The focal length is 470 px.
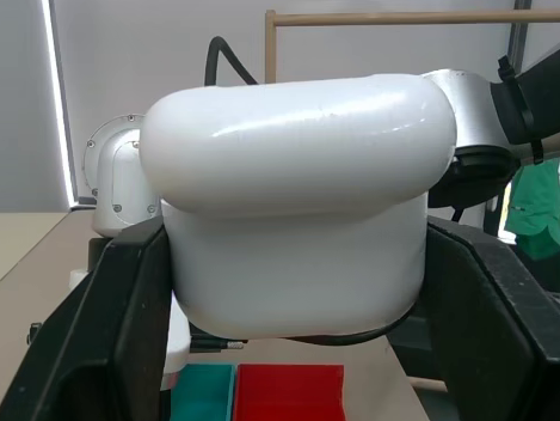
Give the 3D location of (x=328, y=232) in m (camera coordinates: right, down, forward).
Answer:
(0.009, 0.004, 0.087)

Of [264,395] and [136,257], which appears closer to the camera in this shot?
[136,257]

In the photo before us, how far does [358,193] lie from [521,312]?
2.9 centimetres

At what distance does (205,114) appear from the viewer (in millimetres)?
75

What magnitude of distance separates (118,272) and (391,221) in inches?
1.89

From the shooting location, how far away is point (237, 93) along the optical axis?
7.9 centimetres

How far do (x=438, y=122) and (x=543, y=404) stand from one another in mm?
42

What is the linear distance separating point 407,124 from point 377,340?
0.362m

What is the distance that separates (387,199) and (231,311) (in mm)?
37

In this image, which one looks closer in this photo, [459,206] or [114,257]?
[114,257]

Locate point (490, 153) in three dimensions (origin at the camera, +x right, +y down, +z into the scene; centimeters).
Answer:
(11.9, -3.2, 27.3)

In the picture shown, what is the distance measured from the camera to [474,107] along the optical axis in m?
0.278

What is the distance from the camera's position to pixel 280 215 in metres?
0.084

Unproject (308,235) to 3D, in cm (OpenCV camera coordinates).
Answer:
(0.5, 0.5, 8.8)

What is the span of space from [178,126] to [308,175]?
2.2 cm

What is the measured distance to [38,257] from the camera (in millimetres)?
586

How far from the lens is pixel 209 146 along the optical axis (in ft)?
0.240

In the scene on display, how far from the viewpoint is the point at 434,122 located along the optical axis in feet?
0.248

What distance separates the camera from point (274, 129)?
74 mm

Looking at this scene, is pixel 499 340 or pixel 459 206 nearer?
pixel 499 340

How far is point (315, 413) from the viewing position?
322 mm
